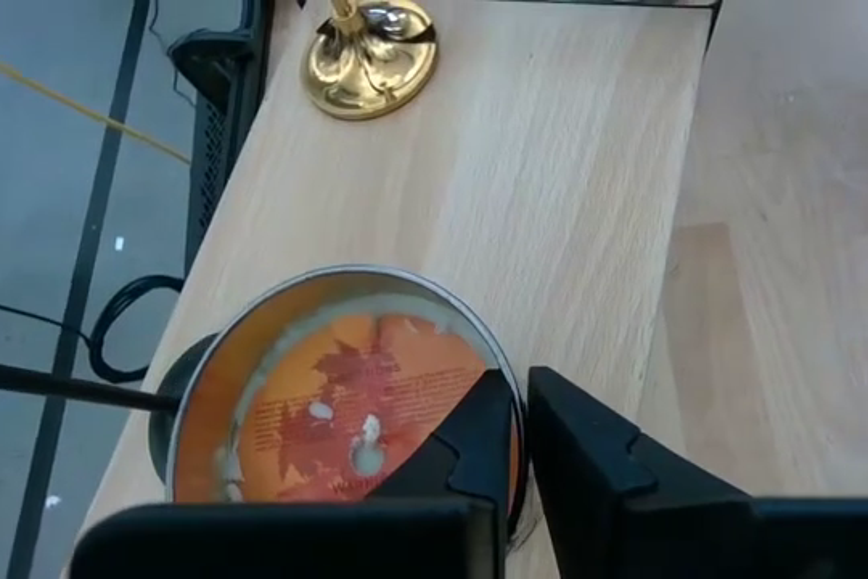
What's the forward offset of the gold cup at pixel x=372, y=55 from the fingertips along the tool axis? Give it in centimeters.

15.1 centimeters

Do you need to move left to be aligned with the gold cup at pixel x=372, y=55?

yes

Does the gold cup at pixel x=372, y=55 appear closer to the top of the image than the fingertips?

yes

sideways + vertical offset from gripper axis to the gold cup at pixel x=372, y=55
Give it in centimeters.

left: 5.1 centimeters; up: 7.7 centimeters

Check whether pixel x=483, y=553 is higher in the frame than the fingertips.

no

